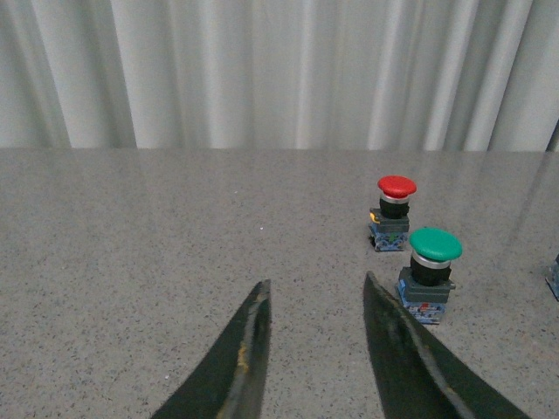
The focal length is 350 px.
Query: how far ahead of the gripper tips is the green button along its axis
(Unit: m) Digits only.
Result: 0.127
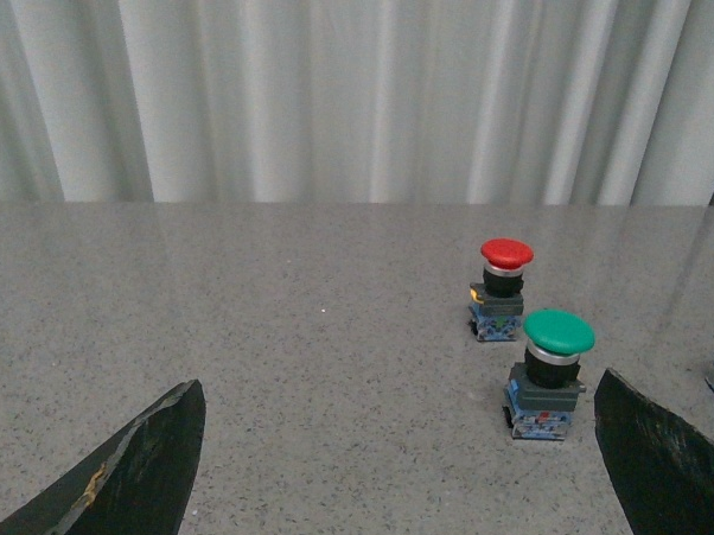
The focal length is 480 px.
Query: how far ahead of the gripper tips is the green button along its axis
(Unit: m) Digits only.
Result: 0.129
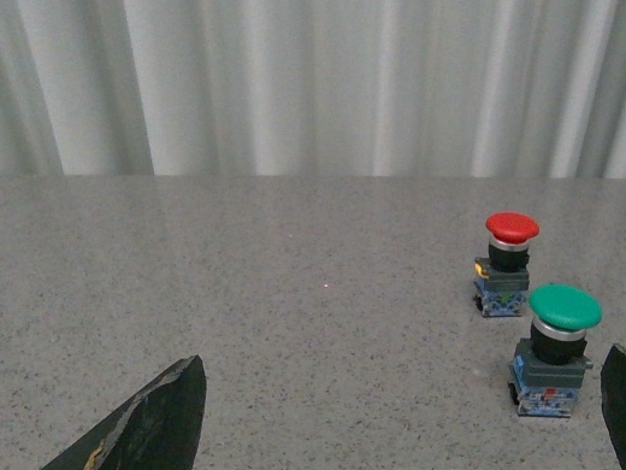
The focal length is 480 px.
Query: how far ahead of the gripper tips is the green button along its axis
(Unit: m) Digits only.
Result: 0.129
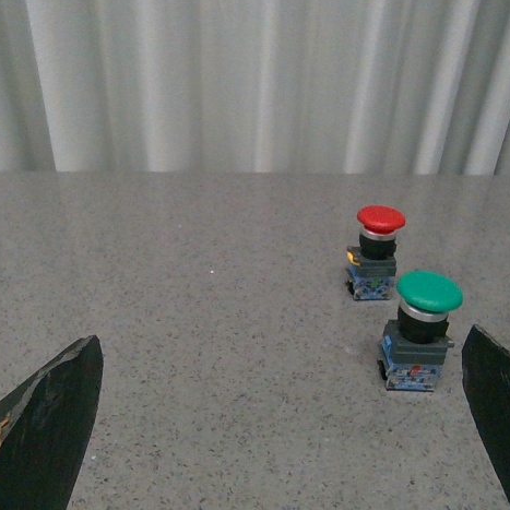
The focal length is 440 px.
Query: how far ahead of the gripper tips is the green button along its axis
(Unit: m) Digits only.
Result: 0.130
